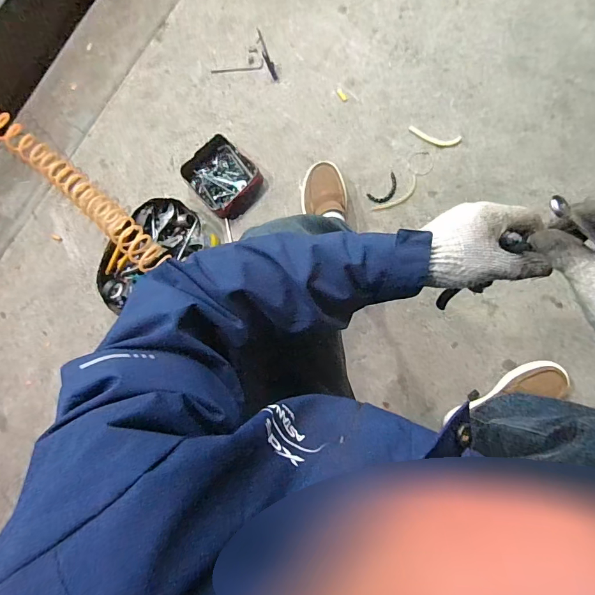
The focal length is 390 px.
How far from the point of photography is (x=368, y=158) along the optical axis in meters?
0.960

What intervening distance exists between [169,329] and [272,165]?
0.771 metres

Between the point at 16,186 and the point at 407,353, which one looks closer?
the point at 407,353

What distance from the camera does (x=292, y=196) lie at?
97.5 centimetres

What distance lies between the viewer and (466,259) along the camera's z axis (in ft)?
1.260

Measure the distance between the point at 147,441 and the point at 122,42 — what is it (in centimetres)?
125.6

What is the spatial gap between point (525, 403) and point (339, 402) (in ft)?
1.580

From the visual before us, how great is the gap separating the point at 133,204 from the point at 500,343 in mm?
961

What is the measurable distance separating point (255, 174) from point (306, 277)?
668 millimetres

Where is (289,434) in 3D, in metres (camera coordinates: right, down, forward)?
(-0.006, 0.111, 0.318)

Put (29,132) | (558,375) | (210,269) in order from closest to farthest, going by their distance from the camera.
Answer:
(210,269) < (558,375) < (29,132)

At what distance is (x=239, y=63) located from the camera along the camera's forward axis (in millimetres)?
1011

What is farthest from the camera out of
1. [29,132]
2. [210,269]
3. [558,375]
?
[29,132]

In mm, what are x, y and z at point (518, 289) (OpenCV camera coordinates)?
(493, -18, 877)

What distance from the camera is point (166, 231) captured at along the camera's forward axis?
3.268 feet

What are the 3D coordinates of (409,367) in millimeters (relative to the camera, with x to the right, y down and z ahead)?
(257, 160, 900)

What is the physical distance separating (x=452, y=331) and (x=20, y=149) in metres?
1.175

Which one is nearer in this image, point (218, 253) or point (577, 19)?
point (218, 253)

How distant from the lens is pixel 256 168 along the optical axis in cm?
97.0

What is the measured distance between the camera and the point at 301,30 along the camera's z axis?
3.294 feet

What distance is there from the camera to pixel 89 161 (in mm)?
1054

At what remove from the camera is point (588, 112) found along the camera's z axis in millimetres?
885

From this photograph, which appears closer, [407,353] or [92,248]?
[407,353]
